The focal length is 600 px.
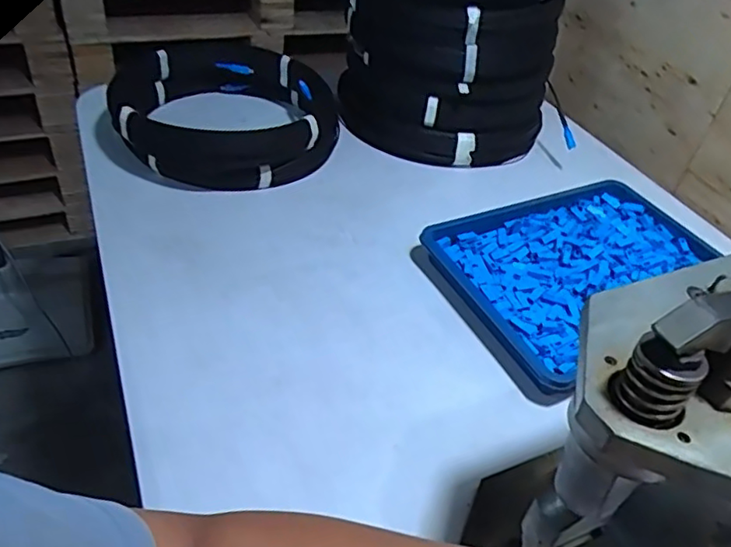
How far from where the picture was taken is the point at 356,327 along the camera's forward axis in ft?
1.979

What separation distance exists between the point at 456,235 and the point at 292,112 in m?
0.373

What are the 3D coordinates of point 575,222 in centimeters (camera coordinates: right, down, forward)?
(25.6, -6.2, 72.8)

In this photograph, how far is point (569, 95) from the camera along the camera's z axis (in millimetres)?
1123

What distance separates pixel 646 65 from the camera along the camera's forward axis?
38.47 inches

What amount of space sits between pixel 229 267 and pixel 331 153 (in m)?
0.252

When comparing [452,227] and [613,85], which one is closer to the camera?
[452,227]

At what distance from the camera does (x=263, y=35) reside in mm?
1524

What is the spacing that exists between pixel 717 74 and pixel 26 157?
1.424m

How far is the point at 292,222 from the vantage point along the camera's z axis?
0.725 metres

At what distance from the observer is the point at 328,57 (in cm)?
169.8

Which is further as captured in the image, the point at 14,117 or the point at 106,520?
the point at 14,117

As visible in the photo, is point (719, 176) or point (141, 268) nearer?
point (141, 268)

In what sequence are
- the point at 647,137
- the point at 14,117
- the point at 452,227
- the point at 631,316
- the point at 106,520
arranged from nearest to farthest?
the point at 106,520
the point at 631,316
the point at 452,227
the point at 647,137
the point at 14,117

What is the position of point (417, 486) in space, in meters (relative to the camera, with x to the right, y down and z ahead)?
(0.042, 0.173, 0.483)

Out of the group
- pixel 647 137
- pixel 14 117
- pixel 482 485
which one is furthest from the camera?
pixel 14 117

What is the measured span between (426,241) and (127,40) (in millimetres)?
1021

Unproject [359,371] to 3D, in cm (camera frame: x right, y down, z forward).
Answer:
(-0.5, 9.1, 55.7)

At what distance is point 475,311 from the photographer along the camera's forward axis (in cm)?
62.0

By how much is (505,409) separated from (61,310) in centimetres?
118.2

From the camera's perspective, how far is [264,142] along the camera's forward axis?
70.2 cm

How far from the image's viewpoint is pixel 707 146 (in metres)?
0.905

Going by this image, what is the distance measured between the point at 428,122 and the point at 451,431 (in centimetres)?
45.3
